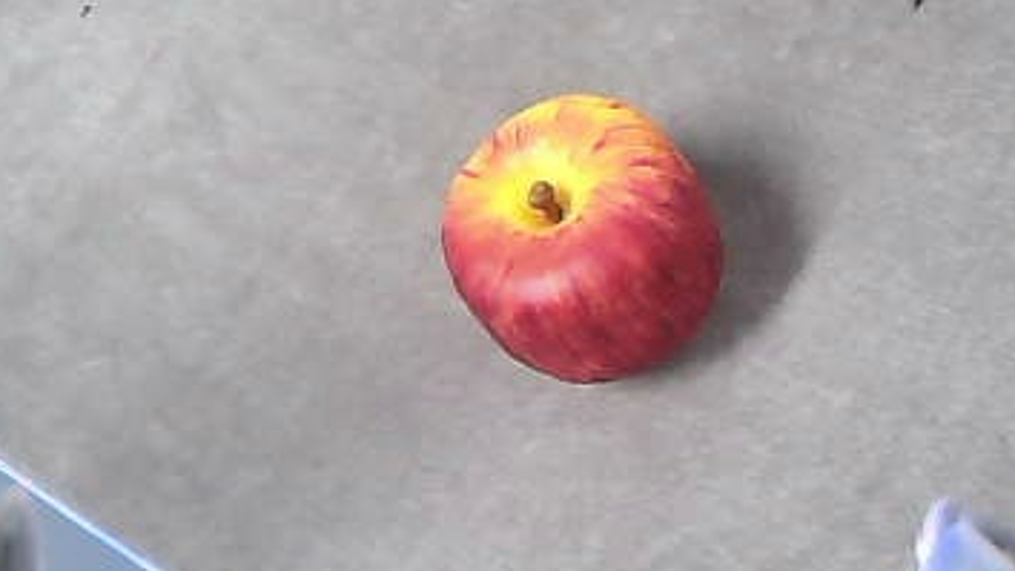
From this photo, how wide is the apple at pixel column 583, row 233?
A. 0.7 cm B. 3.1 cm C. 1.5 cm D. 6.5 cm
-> D
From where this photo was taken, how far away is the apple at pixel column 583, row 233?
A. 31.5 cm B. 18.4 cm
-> A
